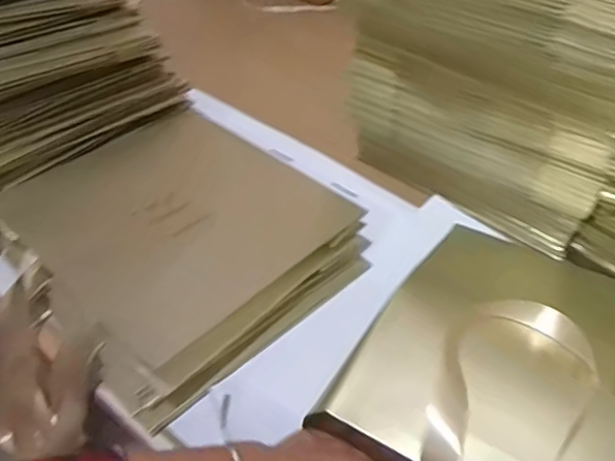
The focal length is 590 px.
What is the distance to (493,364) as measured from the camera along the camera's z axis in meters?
0.47

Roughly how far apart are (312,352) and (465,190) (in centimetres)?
27.6

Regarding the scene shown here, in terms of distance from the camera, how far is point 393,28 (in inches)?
24.07

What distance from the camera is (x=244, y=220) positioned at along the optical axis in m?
0.64

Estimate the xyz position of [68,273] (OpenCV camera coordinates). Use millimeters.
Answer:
(-247, 44, 614)

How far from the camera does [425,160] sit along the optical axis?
28.79 inches

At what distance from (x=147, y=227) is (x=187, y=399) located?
0.19m

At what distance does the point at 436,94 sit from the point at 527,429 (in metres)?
0.36

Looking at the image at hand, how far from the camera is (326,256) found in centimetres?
63.4

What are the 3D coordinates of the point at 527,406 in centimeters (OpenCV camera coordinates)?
(17.2, 13.8, 46.1)

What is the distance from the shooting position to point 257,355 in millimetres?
609

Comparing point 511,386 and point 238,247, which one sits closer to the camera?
point 511,386

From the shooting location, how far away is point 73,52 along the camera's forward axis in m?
0.68

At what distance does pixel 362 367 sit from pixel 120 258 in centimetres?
29.4

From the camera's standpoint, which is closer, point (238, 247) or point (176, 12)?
point (238, 247)

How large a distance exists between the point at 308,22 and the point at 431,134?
497 millimetres

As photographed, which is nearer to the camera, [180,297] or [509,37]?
[509,37]

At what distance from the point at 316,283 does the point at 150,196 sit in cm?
20.7

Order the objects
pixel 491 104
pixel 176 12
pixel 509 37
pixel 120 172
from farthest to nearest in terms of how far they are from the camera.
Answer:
pixel 176 12, pixel 120 172, pixel 491 104, pixel 509 37

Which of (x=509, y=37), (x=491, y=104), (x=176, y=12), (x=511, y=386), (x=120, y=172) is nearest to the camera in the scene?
(x=511, y=386)

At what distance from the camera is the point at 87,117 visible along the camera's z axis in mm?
708

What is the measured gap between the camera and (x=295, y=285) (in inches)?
24.30

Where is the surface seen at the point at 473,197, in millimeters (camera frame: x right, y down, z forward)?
(206, -40, 728)
